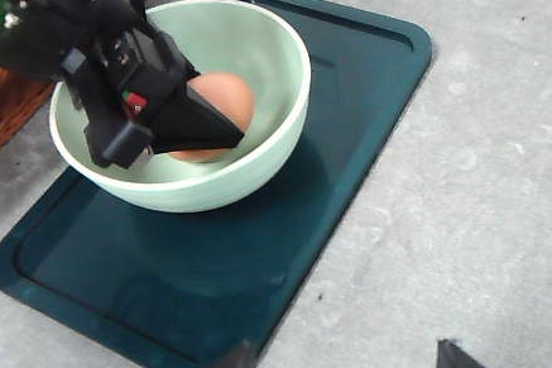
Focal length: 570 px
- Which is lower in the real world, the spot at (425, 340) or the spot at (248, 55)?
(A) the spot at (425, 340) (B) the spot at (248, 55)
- (A) the spot at (425, 340)
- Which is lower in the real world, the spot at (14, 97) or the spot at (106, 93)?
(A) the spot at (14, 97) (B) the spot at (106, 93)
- (A) the spot at (14, 97)
